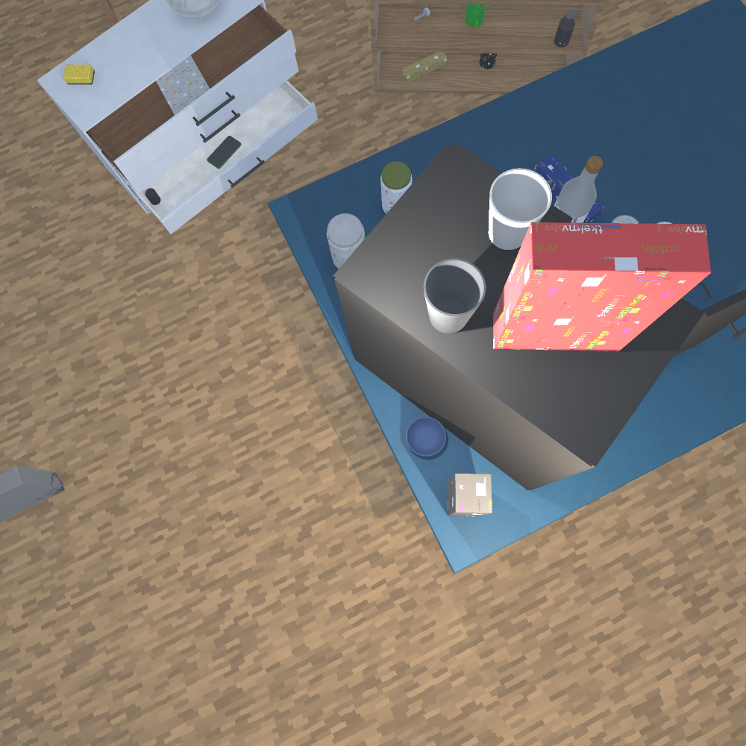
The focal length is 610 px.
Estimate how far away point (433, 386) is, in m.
1.15
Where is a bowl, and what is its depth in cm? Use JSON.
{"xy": [426, 436], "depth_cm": 139.4}
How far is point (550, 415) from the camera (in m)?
0.93
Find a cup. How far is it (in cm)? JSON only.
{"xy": [453, 293], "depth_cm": 96.2}
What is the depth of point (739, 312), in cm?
113.4
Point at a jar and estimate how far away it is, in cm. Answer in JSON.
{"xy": [344, 236], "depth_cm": 137.9}
